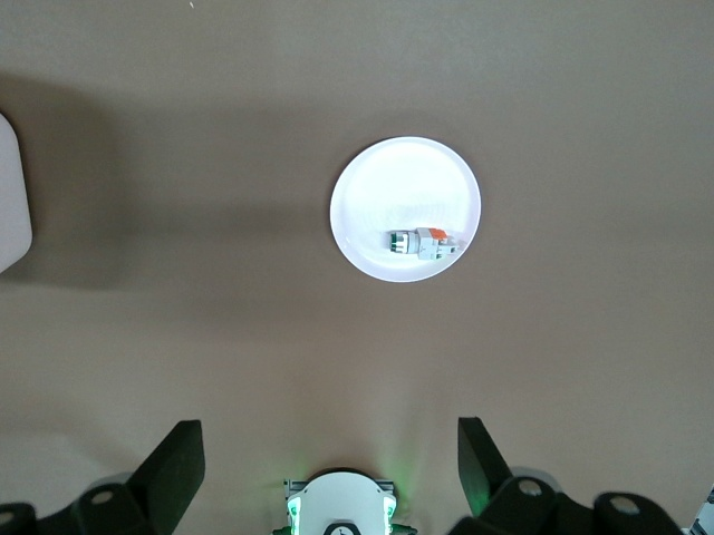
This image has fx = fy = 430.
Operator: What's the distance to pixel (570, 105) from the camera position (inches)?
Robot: Looks like 19.6 inches.
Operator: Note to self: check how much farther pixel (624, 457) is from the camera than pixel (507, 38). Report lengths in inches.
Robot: 10.9 inches, approximately.
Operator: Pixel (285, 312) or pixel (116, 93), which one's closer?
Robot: Pretty sure it's pixel (116, 93).
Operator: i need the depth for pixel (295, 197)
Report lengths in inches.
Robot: Maybe 20.9 inches.
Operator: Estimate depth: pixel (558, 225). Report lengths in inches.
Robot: It's 22.1 inches away.
